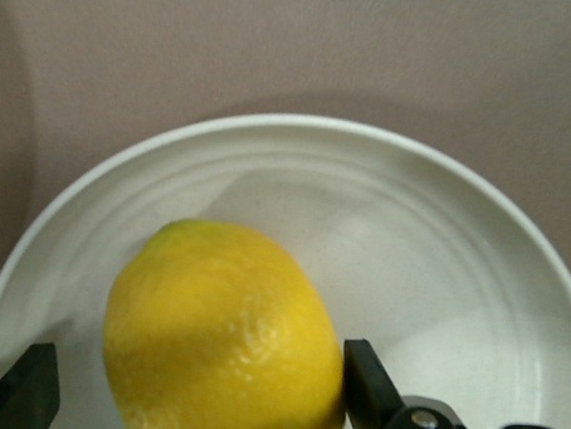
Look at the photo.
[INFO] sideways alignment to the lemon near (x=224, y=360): Right by 0.8 cm
